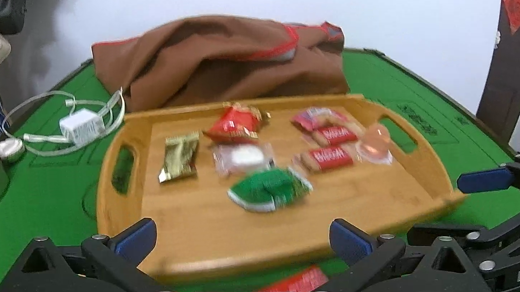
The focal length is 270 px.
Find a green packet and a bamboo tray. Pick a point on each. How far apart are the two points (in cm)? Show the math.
Green packet: at (273, 189), depth ≈ 22.2 cm
Bamboo tray: at (207, 236), depth ≈ 21.2 cm
Offset in the image plane ≈ 6.6 cm
Depth offset = 22.2 - 21.2 = 1.0 cm
Total distance = √(offset in the image plane² + depth offset²) = √(6.6² + 1.0²) = 6.7 cm
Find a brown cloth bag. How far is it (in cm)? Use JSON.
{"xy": [209, 57], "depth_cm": 32.6}
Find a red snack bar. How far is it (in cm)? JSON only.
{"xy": [329, 135], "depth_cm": 32.2}
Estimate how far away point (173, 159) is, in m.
0.274
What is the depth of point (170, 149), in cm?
29.1
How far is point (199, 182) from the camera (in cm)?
26.4
